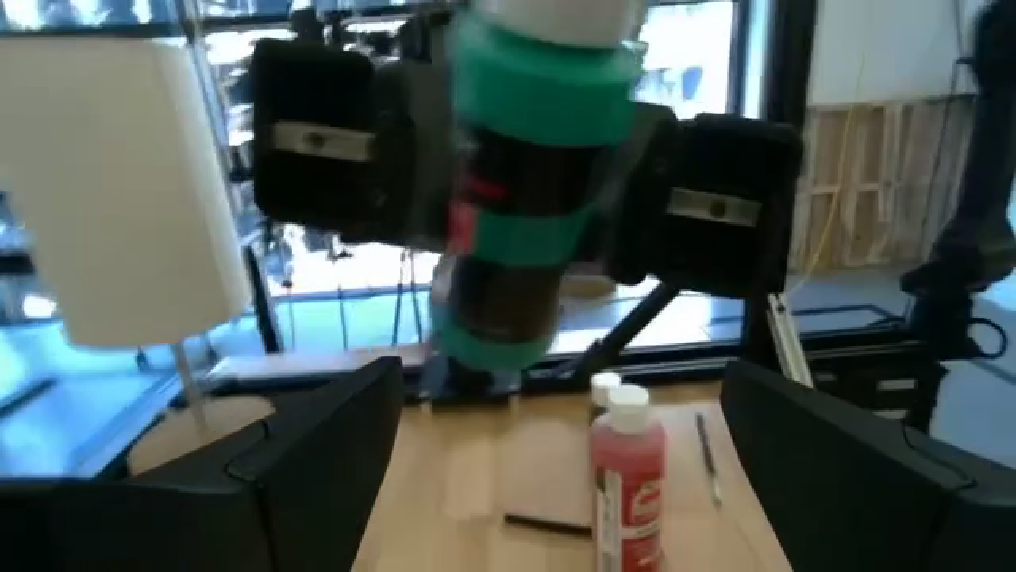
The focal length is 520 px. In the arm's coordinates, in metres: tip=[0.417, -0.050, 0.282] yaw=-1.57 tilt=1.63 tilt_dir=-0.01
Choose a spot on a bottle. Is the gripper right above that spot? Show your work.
Bottle: at (532, 207)
Going straight down, the gripper lands at: (560, 380)
Offset right in the picture ≈ -0.004 m
Offset up in the picture ≈ -0.008 m, after correcting for the viewing angle (in raw pixels, the point is above the landing spot)
Picture right, in the arm's axes = (cos(yaw), sin(yaw)) = (cos(-1.57), sin(-1.57)) = (0.001, -1.000)
Picture up, in the arm's axes = (-sin(yaw), cos(yaw)) = (1.000, 0.001)
Move = offset right · picture right + offset up · picture up = -0.004 · (0.001, -1.000) + (-0.008) · (1.000, 0.001) = (-0.008, 0.004) m
New position = tip + move = (0.417, -0.050) + (-0.008, 0.004) = (0.409, -0.046) m
Length of the move = √((-0.008)² + 0.004²) = 0.009 m
Lined up (within 0.02 m)? 0.009 < 0.02, so yes
